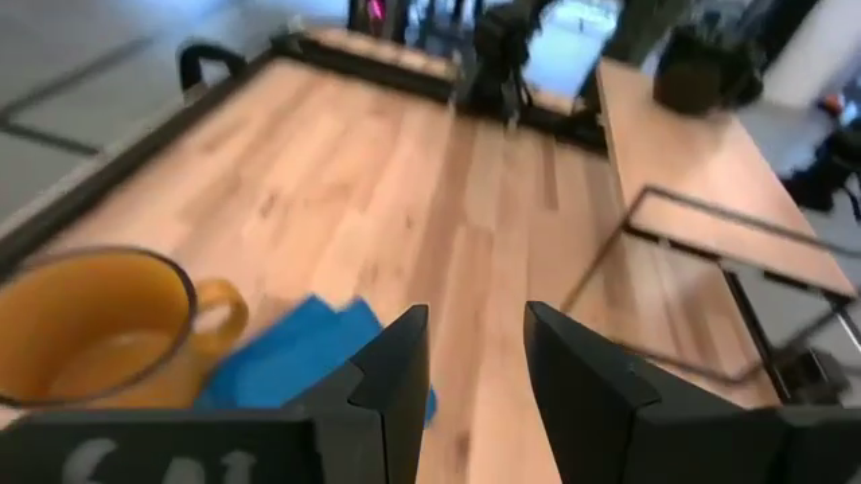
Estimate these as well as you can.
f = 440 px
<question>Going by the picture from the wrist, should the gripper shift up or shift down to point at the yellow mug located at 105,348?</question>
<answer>Down</answer>
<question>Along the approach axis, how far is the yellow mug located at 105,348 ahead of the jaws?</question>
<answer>Approx. 7 in</answer>
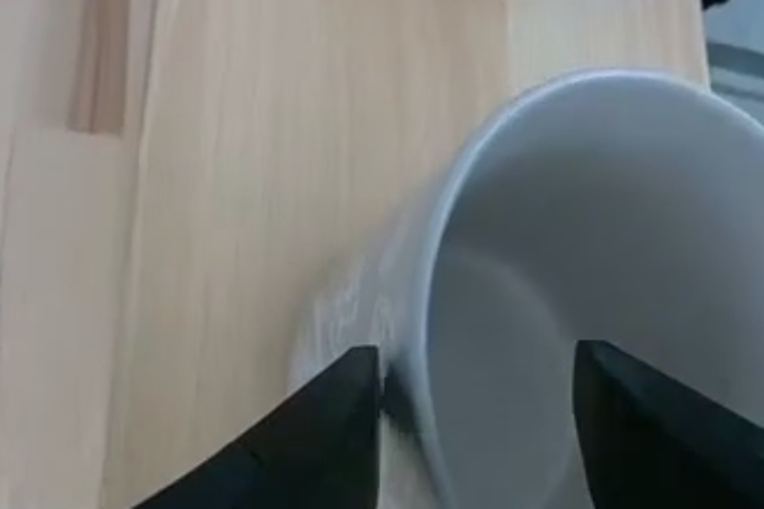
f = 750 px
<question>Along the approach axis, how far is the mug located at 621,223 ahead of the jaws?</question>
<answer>Approx. 2 in</answer>
